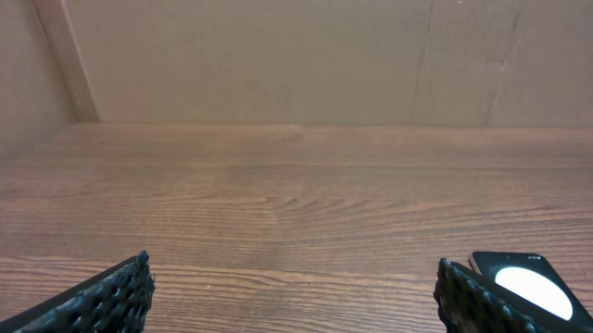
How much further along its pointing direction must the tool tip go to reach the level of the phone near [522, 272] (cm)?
Around 14.4 cm to go.

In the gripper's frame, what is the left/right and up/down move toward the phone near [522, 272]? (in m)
Shift 0.218 m to the right and 0.146 m down.

